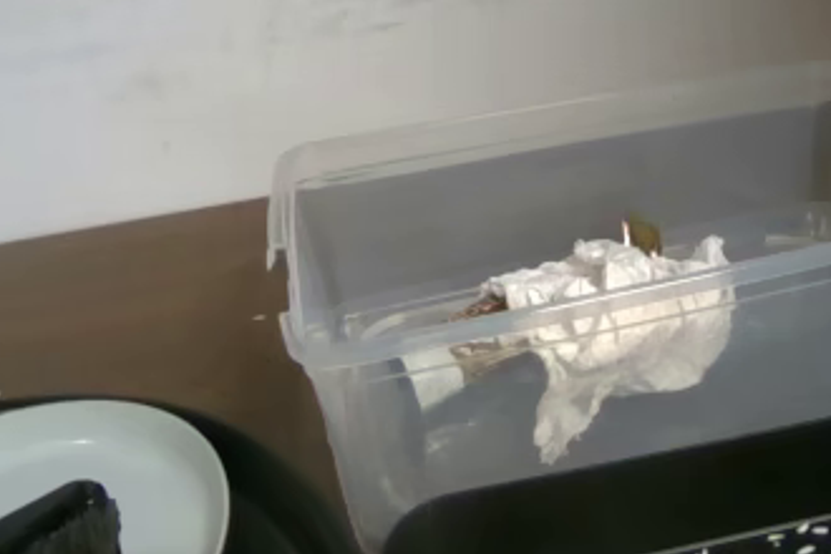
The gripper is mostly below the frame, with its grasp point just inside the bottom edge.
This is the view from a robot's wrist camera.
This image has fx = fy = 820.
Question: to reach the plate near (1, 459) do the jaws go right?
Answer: no

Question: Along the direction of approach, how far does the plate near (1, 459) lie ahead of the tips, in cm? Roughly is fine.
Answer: I'd say 21 cm.

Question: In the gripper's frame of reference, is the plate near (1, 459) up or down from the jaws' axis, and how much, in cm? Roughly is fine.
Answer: Shift 17 cm down.

